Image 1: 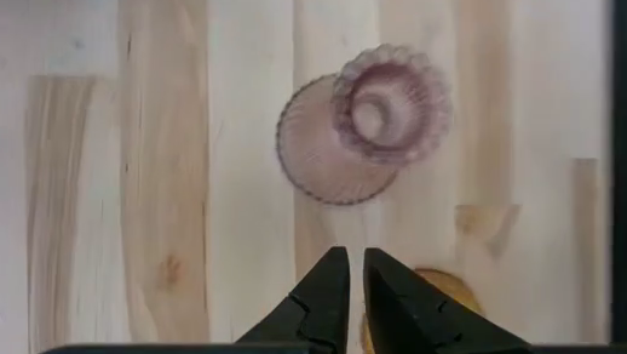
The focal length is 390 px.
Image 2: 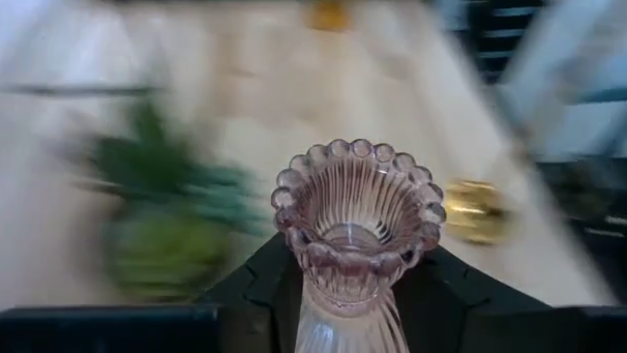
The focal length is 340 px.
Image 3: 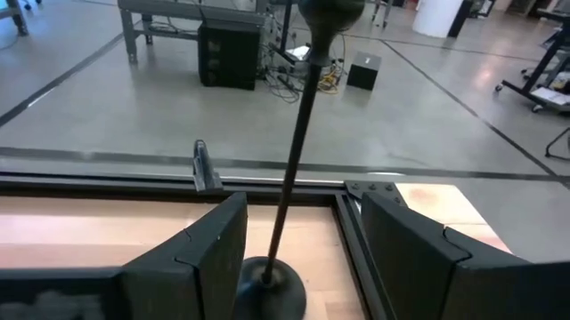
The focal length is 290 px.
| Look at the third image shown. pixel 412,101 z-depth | 260.8 cm |
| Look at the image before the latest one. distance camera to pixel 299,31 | 51.6 cm |
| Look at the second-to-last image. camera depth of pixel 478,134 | 39.7 cm |
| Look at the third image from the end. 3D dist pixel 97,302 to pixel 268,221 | 9.7 cm |
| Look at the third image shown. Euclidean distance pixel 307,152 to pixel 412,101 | 138.9 cm |
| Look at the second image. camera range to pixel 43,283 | 27.4 cm |
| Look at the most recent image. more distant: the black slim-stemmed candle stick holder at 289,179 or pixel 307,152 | pixel 307,152 |
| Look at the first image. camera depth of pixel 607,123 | 25.2 cm |
